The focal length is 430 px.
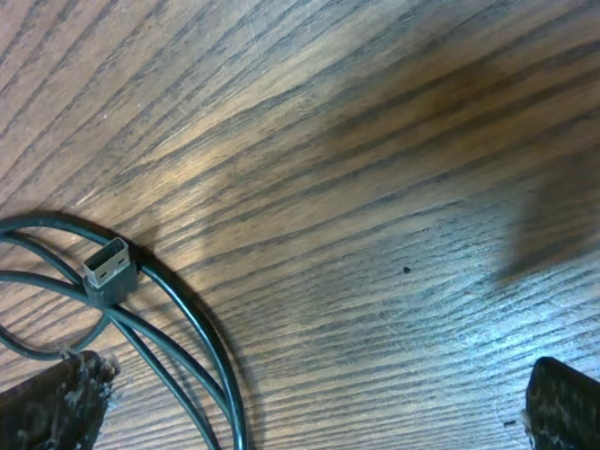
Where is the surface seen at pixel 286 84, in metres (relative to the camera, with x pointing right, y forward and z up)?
(-0.003, 0.108, 0.036)

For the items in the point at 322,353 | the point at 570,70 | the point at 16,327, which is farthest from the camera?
the point at 16,327

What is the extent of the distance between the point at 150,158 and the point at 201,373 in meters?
0.08

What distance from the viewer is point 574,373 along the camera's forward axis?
0.08 meters

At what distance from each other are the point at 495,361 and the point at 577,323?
0.082ft

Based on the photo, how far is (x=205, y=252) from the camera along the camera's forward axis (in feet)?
0.45

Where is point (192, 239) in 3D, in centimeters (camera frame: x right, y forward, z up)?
(-3.4, 13.8, -0.5)

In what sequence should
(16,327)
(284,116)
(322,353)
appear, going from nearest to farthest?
(284,116)
(322,353)
(16,327)

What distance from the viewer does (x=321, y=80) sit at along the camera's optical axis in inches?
4.15

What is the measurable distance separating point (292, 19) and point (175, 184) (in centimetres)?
5.9

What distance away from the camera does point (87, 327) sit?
0.17 metres

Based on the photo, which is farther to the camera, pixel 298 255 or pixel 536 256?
pixel 298 255

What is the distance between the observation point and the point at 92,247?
152 millimetres

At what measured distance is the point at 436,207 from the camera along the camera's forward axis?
0.359 feet

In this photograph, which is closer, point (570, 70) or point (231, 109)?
point (570, 70)

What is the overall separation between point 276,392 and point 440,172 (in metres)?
0.10

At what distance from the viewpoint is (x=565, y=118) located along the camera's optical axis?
0.09 metres

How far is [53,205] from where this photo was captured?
5.91 inches

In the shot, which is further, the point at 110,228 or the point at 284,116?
the point at 110,228

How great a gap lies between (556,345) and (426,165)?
0.06 m

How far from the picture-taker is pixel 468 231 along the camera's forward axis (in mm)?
109

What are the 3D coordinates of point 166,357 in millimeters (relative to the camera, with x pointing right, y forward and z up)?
(-51, 165, -50)

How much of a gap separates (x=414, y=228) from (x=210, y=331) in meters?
0.08
